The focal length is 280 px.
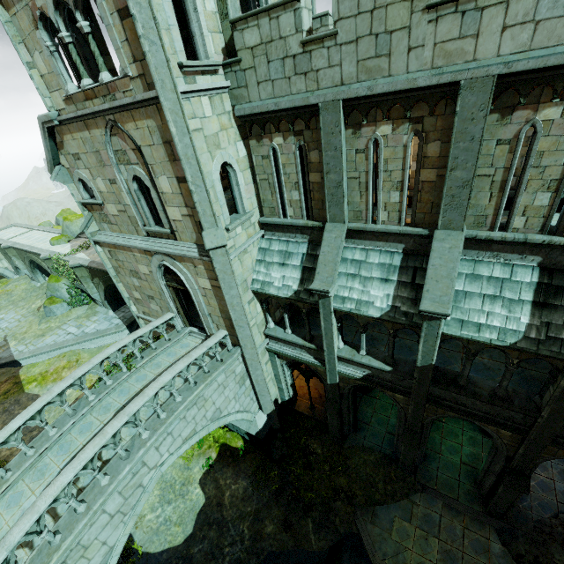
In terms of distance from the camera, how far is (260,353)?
41.5 feet

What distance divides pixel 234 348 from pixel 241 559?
8.35 metres

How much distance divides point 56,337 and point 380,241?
26.2 meters

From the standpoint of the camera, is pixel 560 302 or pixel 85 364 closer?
pixel 560 302

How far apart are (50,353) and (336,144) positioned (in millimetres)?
25926

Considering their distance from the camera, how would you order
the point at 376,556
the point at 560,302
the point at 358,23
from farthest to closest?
the point at 376,556, the point at 560,302, the point at 358,23

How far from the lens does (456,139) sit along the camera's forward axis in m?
6.43

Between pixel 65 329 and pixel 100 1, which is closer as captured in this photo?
pixel 100 1

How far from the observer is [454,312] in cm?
780

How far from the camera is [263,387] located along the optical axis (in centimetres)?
1277

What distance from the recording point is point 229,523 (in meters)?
12.2

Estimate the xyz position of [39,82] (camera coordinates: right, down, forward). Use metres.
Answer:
(-7.71, -6.34, 8.95)

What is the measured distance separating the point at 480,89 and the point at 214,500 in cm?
1723

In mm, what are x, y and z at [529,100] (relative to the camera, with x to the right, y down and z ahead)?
(5003, -3665, 5707)

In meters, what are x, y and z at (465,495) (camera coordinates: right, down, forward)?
(7.50, 8.72, 11.51)

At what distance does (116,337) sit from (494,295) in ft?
81.1

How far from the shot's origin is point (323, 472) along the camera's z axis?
1305 cm

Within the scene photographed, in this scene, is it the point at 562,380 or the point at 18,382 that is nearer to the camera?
the point at 562,380

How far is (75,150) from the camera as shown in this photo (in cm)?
1016

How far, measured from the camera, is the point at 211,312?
444 inches

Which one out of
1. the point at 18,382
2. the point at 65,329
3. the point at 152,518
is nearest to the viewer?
the point at 152,518

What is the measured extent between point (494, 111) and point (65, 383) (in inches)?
546

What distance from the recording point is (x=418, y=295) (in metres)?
8.27
